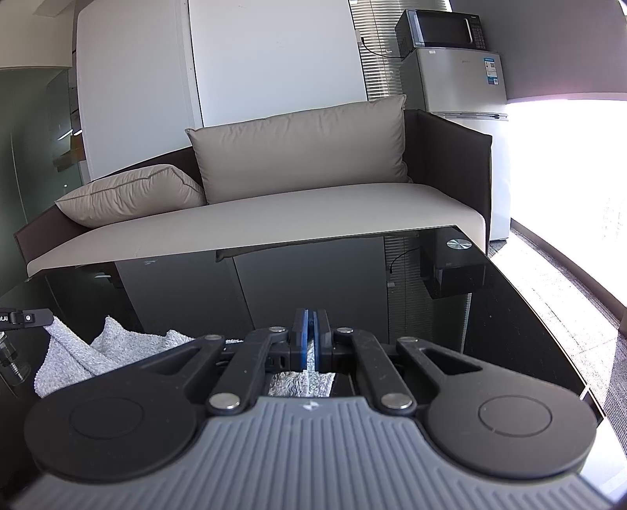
<question>What's the distance from my viewpoint to the point at 120,110 (centimeters)? Tell me briefly.</question>
<answer>The estimated depth of the point at 120,110 from the camera is 145 cm.</answer>
<question>Is the point at 321,152 further away from the camera than the point at 394,6? Write 1 for yes and 0 for no.</question>
<answer>0</answer>
<question>Is the point at 347,95 less than 80 cm away from where the picture was taken? Write 1 for yes and 0 for no.</question>
<answer>0</answer>
<question>In this picture, how far from the camera is the point at 313,123 (centimeters)? Tell me briefly.</question>
<answer>The estimated depth of the point at 313,123 from the camera is 111 cm.</answer>
<question>From the camera, how far is the point at 342,132 (centimeters)? Tell me briefly.</question>
<answer>The range from the camera to the point at 342,132 is 109 cm.</answer>
